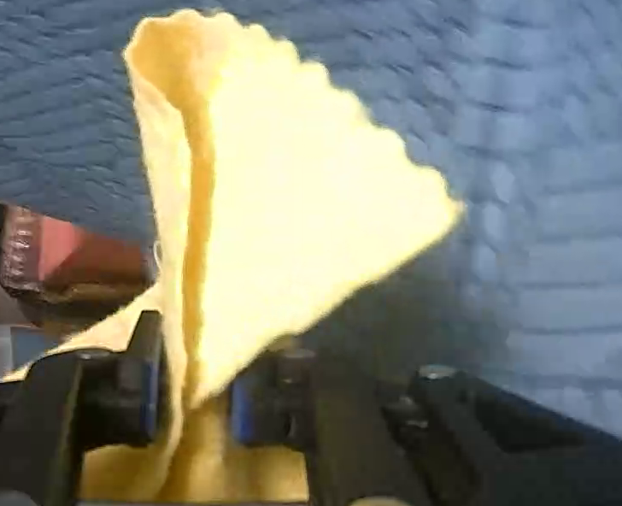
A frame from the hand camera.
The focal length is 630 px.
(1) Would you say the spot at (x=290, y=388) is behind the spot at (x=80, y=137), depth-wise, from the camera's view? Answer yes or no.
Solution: No.
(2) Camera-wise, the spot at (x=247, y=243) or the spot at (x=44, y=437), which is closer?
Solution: spot at (x=44, y=437)
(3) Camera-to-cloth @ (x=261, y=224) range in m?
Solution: 0.107
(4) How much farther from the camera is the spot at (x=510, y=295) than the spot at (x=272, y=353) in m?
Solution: 0.074
